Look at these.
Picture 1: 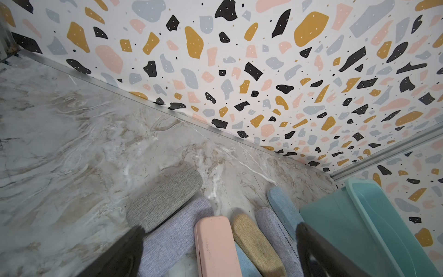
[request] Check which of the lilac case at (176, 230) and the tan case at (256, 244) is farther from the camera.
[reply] The tan case
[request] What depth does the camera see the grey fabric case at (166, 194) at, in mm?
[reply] 294 millimeters
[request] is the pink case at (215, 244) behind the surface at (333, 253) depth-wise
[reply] Yes
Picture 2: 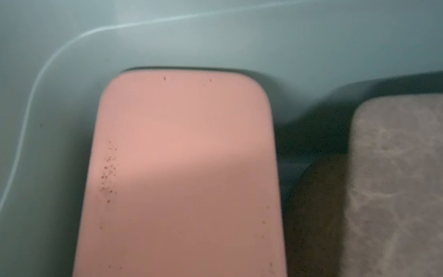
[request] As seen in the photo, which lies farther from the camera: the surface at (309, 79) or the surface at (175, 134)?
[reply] The surface at (309, 79)
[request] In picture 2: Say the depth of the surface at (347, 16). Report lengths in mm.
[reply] 94 millimeters
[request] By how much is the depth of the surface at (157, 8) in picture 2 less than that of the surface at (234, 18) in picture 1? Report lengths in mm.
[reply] 230 millimeters
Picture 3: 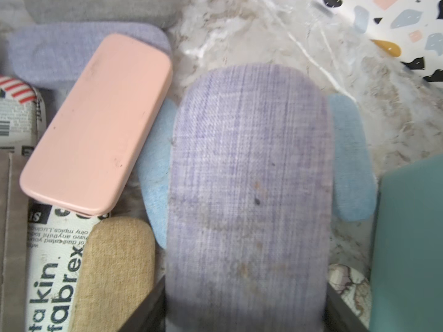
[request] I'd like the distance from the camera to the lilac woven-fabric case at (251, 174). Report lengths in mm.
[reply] 66 millimeters
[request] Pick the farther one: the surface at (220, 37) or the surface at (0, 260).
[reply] The surface at (220, 37)
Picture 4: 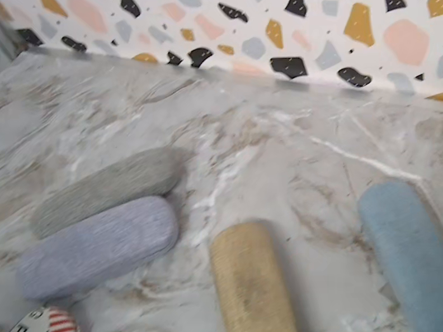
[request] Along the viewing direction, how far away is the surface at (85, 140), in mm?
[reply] 583 millimeters
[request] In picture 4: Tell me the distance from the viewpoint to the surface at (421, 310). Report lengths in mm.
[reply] 271 millimeters
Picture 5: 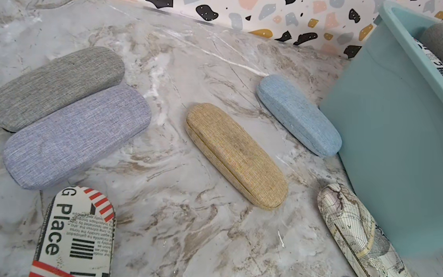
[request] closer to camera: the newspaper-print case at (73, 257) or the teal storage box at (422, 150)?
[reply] The newspaper-print case
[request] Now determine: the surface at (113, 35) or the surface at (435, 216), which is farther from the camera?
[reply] The surface at (113, 35)
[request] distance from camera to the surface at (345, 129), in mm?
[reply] 442 millimeters
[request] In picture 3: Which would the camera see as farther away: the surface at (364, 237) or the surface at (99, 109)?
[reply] The surface at (364, 237)
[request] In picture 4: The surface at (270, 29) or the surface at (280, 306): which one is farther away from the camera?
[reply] The surface at (270, 29)
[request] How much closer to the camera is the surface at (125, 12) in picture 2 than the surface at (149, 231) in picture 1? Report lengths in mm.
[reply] 180 millimeters
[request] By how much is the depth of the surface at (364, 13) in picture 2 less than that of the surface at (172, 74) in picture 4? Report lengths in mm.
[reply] 539 millimeters
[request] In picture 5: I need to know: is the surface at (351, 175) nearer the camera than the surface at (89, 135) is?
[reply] No
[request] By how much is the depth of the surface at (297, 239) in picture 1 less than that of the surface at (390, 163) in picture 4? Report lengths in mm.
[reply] 318 millimeters
